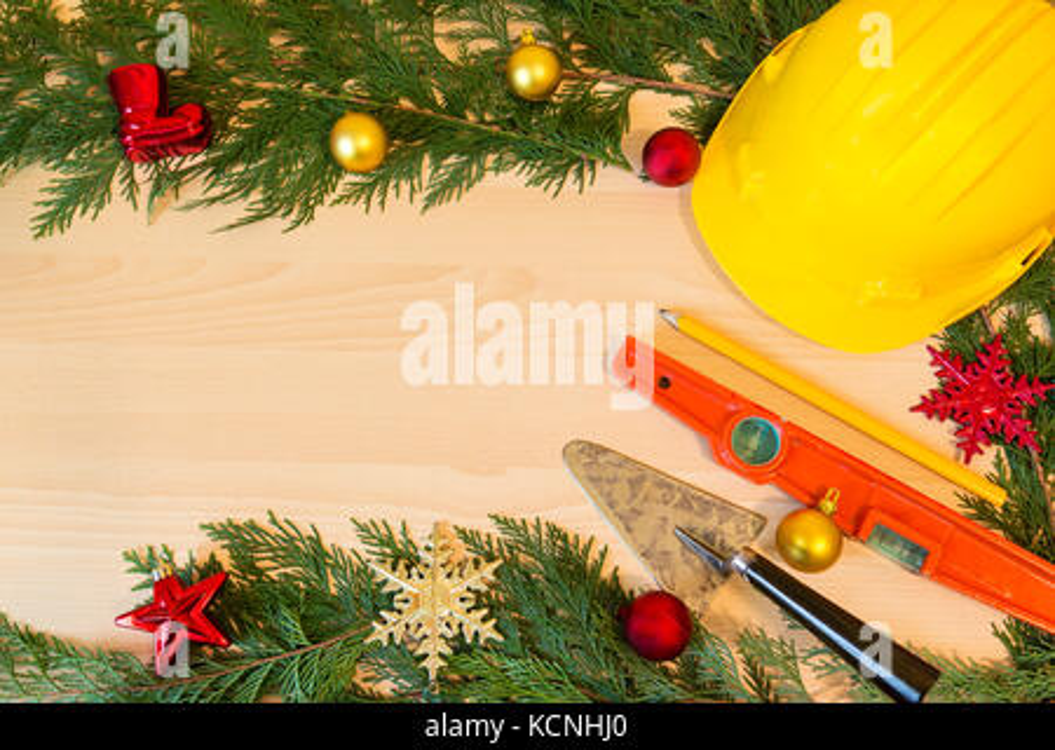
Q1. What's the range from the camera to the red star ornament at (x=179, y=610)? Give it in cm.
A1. 44.8

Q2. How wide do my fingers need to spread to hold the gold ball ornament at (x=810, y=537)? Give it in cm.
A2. 3.0

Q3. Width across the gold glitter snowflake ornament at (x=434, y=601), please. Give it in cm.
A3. 6.8

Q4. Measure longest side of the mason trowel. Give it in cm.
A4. 20.5

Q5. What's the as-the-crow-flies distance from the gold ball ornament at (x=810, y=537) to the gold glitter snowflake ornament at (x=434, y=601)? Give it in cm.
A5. 17.3

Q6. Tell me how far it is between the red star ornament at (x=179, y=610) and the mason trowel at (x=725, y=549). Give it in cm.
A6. 25.4

